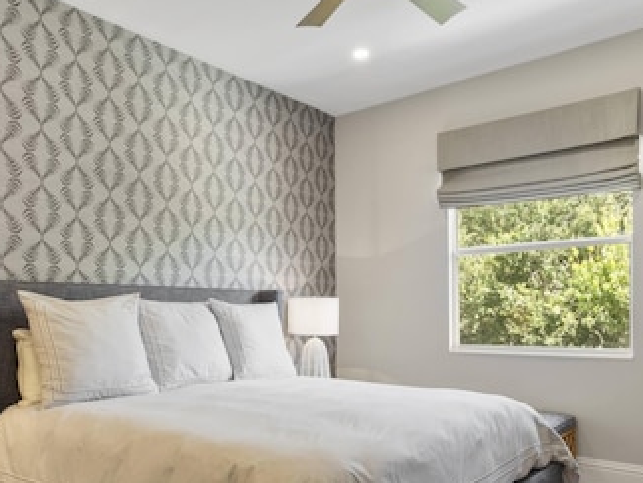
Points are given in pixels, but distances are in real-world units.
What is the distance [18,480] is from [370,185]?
131 inches

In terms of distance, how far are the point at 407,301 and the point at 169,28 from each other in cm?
243

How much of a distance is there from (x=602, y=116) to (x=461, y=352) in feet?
5.66

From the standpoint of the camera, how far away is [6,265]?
2.87 m

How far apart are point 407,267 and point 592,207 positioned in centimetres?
132

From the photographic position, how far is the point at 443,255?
4.33m

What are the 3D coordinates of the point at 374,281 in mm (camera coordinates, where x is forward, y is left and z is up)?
(4689, -411, -326)

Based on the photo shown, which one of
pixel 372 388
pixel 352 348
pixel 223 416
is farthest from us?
pixel 352 348

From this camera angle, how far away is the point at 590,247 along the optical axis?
3779 millimetres

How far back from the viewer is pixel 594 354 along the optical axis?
3632 mm

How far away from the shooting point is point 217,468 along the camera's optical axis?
5.28 ft

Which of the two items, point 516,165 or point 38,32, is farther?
point 516,165

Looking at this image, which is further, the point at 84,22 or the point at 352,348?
the point at 352,348

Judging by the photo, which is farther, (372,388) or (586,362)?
(586,362)

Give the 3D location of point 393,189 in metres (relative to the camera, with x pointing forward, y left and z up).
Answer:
(4.65, -0.55, 0.38)

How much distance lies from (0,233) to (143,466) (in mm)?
1646

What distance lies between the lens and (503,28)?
11.8 feet

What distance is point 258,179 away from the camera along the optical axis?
14.3 feet

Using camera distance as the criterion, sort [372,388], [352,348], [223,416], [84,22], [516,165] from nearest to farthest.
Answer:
[223,416] → [372,388] → [84,22] → [516,165] → [352,348]

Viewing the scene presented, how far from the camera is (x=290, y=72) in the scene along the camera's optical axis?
4179mm

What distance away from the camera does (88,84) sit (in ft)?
11.0

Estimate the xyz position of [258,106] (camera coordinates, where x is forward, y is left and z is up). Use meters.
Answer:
(4.43, 0.46, 0.95)

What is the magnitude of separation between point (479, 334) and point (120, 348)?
101 inches
